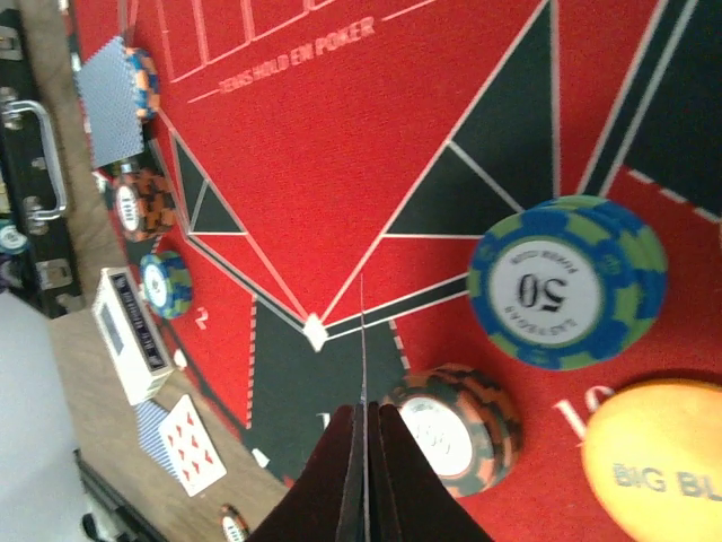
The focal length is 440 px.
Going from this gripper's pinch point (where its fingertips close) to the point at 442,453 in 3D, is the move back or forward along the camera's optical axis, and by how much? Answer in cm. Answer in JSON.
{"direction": "forward", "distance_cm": 3.8}

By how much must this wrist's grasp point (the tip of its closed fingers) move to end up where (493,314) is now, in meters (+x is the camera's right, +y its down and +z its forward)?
(0.034, -0.023, 0.021)

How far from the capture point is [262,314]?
0.717ft

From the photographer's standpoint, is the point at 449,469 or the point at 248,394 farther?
the point at 248,394

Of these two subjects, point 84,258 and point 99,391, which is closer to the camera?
point 84,258

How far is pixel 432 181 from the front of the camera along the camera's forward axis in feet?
0.446

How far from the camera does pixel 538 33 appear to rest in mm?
107

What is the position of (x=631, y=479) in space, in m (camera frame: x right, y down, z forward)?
(0.068, 0.052, 0.109)

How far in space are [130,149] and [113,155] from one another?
0.093 feet

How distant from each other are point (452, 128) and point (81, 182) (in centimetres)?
36.3

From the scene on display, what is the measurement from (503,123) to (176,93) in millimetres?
184

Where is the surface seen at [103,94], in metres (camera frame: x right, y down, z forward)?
(-0.156, -0.108, 0.267)

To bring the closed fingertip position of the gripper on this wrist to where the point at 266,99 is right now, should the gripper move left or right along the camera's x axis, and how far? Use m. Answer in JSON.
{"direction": "left", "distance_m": 0.040}

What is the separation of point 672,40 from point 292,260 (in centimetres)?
14.5

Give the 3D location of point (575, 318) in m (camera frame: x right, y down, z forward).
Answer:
(0.050, 0.011, 0.101)

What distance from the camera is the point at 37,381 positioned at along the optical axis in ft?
2.138

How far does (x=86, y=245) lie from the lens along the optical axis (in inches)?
15.83

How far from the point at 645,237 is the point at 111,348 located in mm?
374

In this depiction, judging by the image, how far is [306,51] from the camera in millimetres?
160

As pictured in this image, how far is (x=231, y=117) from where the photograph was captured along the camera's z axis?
0.658 ft

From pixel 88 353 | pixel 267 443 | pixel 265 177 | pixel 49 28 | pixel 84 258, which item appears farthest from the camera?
pixel 88 353

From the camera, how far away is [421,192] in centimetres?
14.0

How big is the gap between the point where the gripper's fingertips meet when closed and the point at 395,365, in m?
0.070

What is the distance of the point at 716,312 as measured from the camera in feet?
0.309

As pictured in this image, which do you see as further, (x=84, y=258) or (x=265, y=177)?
(x=84, y=258)

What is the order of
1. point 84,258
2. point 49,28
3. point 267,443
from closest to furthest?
point 267,443, point 49,28, point 84,258

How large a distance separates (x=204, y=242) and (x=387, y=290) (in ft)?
0.423
